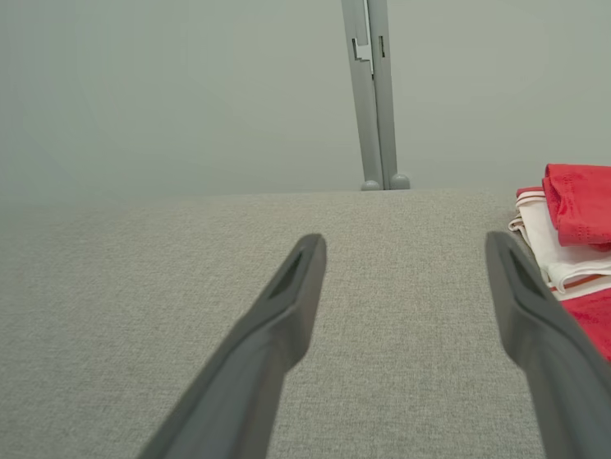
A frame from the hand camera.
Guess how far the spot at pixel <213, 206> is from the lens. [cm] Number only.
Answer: 49.6
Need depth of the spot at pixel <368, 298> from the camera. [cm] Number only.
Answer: 29.5
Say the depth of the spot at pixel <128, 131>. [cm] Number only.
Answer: 84.4
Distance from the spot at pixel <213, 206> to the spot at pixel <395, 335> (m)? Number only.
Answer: 0.300
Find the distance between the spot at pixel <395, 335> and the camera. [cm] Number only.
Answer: 26.0
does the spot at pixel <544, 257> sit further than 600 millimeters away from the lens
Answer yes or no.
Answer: no
